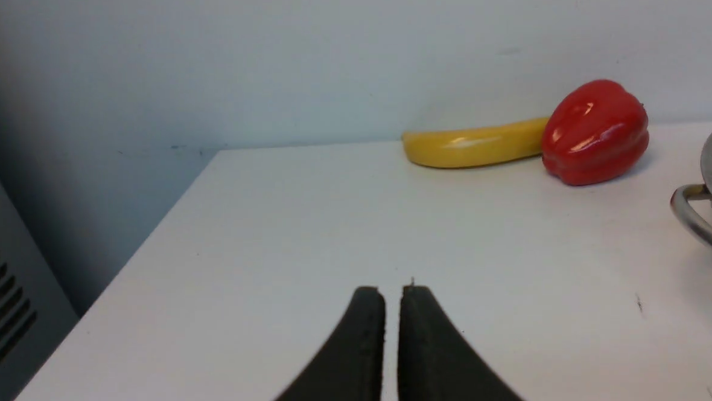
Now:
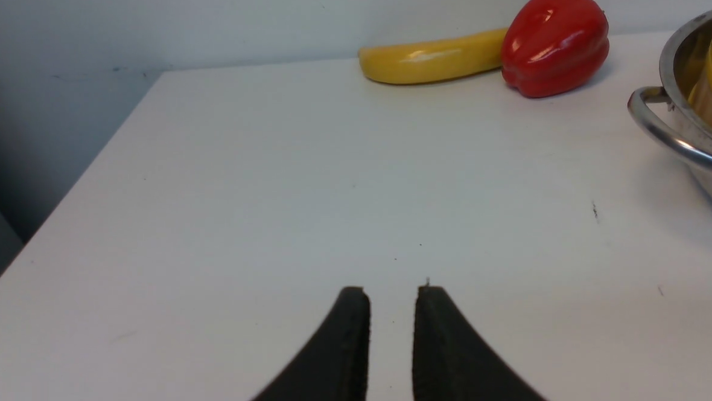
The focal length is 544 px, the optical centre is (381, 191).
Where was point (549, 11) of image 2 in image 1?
[589, 104]
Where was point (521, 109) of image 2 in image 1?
[561, 196]
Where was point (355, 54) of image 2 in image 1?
[399, 137]
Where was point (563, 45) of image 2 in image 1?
[603, 137]
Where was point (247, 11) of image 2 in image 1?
[300, 97]
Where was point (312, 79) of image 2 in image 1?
[357, 161]
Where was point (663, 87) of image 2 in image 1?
[705, 185]
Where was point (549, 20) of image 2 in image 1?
[589, 112]
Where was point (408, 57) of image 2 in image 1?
[451, 143]
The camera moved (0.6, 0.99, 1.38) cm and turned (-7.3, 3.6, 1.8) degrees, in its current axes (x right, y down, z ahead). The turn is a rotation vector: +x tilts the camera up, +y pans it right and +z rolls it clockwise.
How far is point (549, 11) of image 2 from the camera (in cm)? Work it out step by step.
Match in image 1: (589, 104)
Lens distortion: small
With the camera's turn undone = (589, 104) rotated by (7.3, -3.6, -1.8) degrees = (552, 28)
Disparity in y = 28 - 11 = 17 px
Pixels from centre = 28 - 191 = -163 px
Depth = (focal length · move down - pixels from centre · move ahead) / disparity = (544 · 0.99 - (-163) · 1.38) / 17 = (538.56 - (-224.94)) / 17 = 763.5 / 17 = 44.9 cm
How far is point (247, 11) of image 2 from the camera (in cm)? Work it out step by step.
Match in image 1: (300, 97)
Lens distortion: small
With the camera's turn undone = (300, 97) rotated by (7.3, -3.6, -1.8) degrees = (257, 25)
Disparity in y = 25 - 11 = 14 px
Pixels from centre = 25 - 191 = -166 px
Depth = (focal length · move down - pixels from centre · move ahead) / disparity = (544 · 0.99 - (-166) · 1.38) / 14 = (538.56 - (-229.08)) / 14 = 767.64 / 14 = 54.8 cm
